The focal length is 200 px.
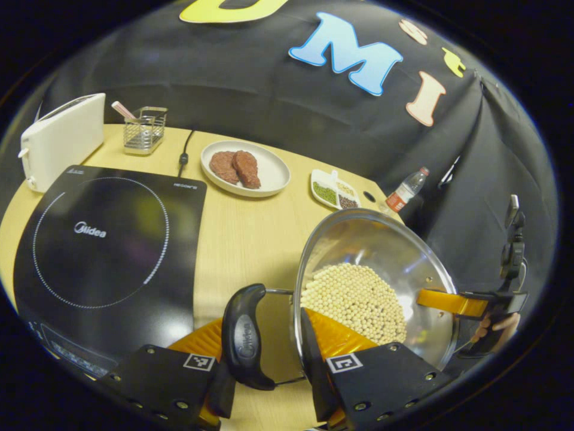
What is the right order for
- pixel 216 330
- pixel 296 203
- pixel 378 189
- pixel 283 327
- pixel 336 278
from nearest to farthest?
pixel 216 330, pixel 283 327, pixel 336 278, pixel 296 203, pixel 378 189

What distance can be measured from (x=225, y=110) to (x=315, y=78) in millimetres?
212

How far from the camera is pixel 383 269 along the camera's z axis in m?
0.25

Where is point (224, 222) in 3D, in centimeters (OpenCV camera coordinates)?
(-7.3, 0.9, 21.4)

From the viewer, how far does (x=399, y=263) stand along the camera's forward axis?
25.6cm

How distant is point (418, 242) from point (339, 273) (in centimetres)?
15.0

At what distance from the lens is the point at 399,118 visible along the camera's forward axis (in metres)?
0.41

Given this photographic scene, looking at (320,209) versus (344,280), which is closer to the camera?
(344,280)

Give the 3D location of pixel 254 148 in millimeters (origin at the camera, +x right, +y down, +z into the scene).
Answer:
(-59, -142, 331)

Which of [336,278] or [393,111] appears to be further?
[393,111]

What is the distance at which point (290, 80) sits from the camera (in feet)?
1.00

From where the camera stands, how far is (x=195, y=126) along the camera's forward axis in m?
0.34

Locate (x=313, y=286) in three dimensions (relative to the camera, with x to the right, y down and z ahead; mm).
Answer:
(29, 85, 188)

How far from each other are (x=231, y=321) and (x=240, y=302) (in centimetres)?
1.4

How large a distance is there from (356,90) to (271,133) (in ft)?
0.80

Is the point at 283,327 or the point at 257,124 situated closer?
the point at 283,327

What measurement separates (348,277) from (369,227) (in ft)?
0.26

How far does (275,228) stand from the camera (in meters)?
0.24

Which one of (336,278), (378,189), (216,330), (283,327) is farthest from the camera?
(378,189)

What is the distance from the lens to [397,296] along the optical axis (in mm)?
234

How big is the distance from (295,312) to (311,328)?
0.02m

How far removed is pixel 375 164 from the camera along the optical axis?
0.53m

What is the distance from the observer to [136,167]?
19.8cm
